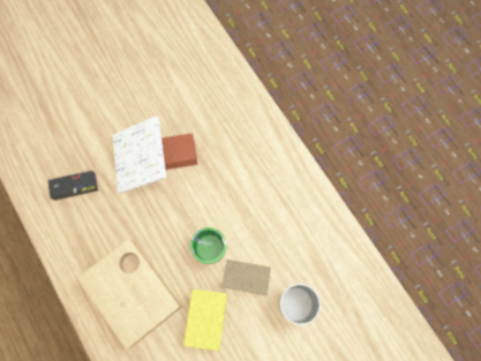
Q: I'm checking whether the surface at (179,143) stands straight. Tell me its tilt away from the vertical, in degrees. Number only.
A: 90
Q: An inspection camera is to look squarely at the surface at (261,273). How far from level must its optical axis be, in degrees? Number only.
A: 66
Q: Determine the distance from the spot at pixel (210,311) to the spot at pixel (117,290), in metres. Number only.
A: 0.15
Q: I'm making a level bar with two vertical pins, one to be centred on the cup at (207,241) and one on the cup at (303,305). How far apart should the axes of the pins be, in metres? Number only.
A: 0.17
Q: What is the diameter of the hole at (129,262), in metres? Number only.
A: 0.03
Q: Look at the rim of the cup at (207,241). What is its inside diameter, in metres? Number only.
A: 0.05
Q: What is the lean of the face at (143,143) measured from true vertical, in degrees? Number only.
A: 59
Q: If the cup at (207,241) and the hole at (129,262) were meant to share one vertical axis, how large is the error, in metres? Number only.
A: 0.13
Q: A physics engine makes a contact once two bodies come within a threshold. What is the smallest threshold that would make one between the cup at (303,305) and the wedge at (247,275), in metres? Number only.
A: 0.02
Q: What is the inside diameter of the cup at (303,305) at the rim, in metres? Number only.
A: 0.06
